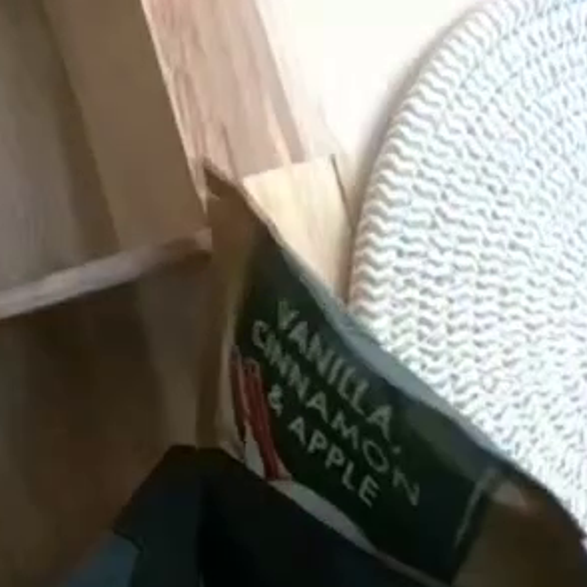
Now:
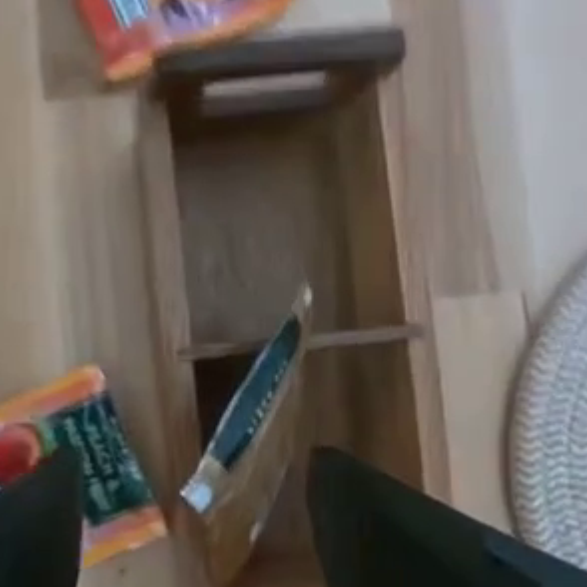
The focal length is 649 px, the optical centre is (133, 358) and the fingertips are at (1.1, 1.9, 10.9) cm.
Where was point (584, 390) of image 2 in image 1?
[427, 280]
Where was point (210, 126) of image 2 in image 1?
out of view
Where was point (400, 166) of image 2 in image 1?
out of view
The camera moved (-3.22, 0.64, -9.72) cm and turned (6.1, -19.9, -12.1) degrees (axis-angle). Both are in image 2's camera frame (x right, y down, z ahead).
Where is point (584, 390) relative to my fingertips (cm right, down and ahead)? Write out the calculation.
Same point in image 1: (427, 280)
Lens distortion: small
With the camera's turn undone = (427, 280) rotated by (-6.1, 19.9, 12.1) degrees = (769, 447)
Parallax in x = 769 − 584 = 185 px
Pixels from centre = 769 − 133 = 636 px
Depth = (focal length × move right − pixels from centre × move ahead) ÷ parallax = (649 × (-3.22) − 636 × (-9.72)) ÷ 185 = (-2089.78 − (-6181.92)) ÷ 185 = 4092.14 ÷ 185 = 22.1 cm
Right of the camera = (x − centre x) × depth ÷ focal length = (584 − 133) × 22.1 ÷ 649 = 15.4 cm
Down from the camera = (y − centre y) × depth ÷ focal length = (390 − 358) × 22.1 ÷ 649 = 1.1 cm
Offset = (right, down, depth) − fingertips = (15.4, 1.1, 22.1) − (1.1, 1.9, 10.9) = (14.3, -0.8, 11.2) cm
Between the fingers? no
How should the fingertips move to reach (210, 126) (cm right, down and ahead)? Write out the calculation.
Same point in image 1: out of view, so can't triangulate
Estimated depth ≈ 21.6 cm
Right of the camera = (x − centre x) × depth ÷ focal length = (210 − 133) × 21.6 ÷ 649 = 2.6 cm
Down from the camera = (y − centre y) × depth ÷ focal length = (126 − 358) × 21.6 ÷ 649 = -7.7 cm
Offset = (right, down, depth) − fingertips = (2.6, -7.7, 21.6) − (1.1, 1.9, 10.9) = (1.5, -9.6, 10.7) cm
Between the fingers? no
